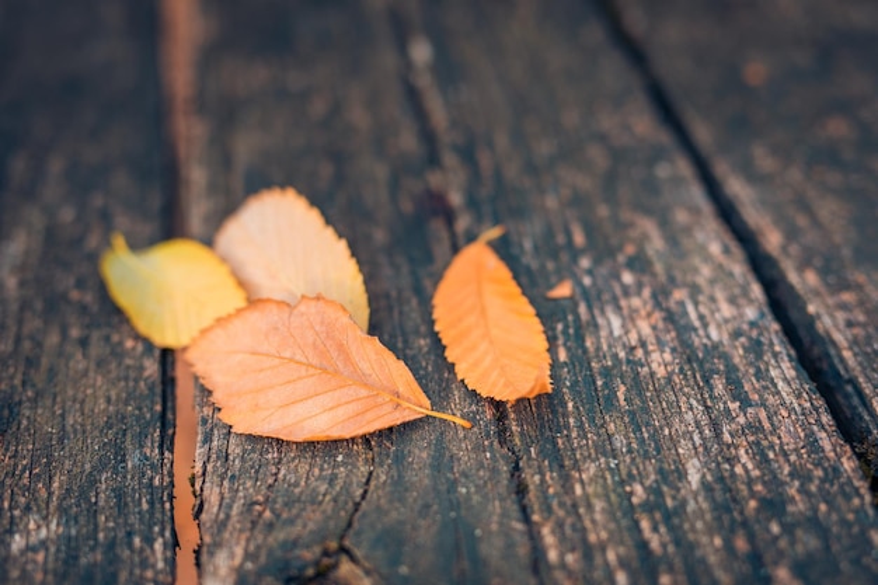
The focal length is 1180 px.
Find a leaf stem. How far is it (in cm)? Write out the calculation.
Location: (443, 417)
Edge pixels: (410, 406), (471, 425)
Apparent size = sqrt((471 - 410)^2 + (425 - 406)^2) = 64 px
Real size ≈ 1.4 cm
Distance from the camera = focal length * real size / apparent size = 1180 * 1.4 / 64 = 25.8 cm
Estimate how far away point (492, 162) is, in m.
0.33
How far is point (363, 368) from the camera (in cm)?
25.6
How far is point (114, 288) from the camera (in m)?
0.29
